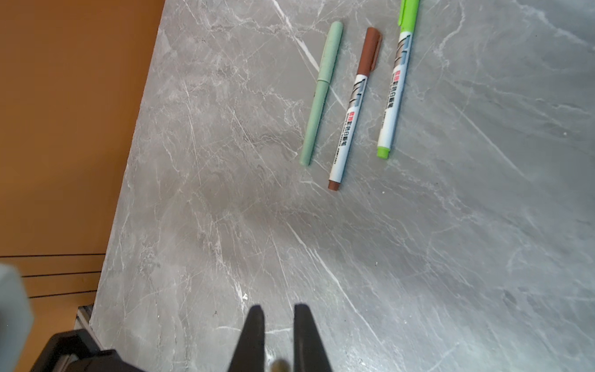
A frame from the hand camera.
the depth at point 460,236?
roughly 8.4 in

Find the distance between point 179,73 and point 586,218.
roughly 20.5 in

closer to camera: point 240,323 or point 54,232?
point 240,323

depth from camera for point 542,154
roughly 7.5 in

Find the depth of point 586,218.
roughly 7.0 in

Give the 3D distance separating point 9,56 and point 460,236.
roughly 27.0 in

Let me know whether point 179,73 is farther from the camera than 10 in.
yes

